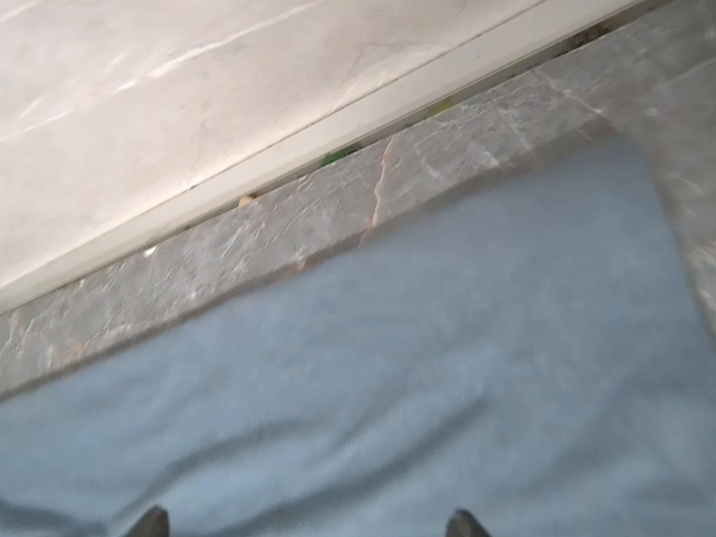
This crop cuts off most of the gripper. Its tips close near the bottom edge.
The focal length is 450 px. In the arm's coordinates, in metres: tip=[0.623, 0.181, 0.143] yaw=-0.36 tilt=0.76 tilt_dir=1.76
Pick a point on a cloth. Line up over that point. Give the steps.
Cloth: at (487, 364)
Going straight down, the gripper lands at: (427, 432)
Offset right in the picture ≈ 0.028 m
Offset up in the picture ≈ 0.029 m
Picture right, in the arm's axes = (cos(yaw), sin(yaw)) = (cos(-0.36), sin(-0.36)) = (0.936, -0.352)
Picture up, in the arm's axes = (-sin(yaw), cos(yaw)) = (0.352, 0.936)
Move = offset right × picture right + offset up × picture up = 0.028 × (0.936, -0.352) + 0.029 × (0.352, 0.936) = (0.036, 0.017) m
Target = tip + move = (0.623, 0.181) + (0.036, 0.017) = (0.659, 0.198) m
Distance to move = √(0.036² + 0.017²) = 0.040 m
Lined up to begin with (within 0.02 m)? 0.040 ≥ 0.02, so no
